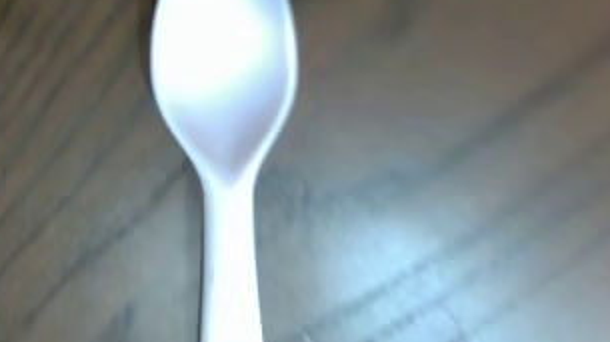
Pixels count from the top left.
> Which is nearer to us in this shot, pixel <289, 309> or pixel <45, 149>?
(A) pixel <45, 149>
(B) pixel <289, 309>
A
> distance from camera to pixel <483, 117>?
(A) 9.4 inches
(B) 6.7 inches
B
> Give me the depth of pixel <351, 131>.
(A) 3.8 inches
(B) 6.5 inches
B
> Checking: how far is pixel <519, 205> from my camera right now?
(A) 7.1 inches
(B) 3.6 inches
(C) 5.1 inches
A
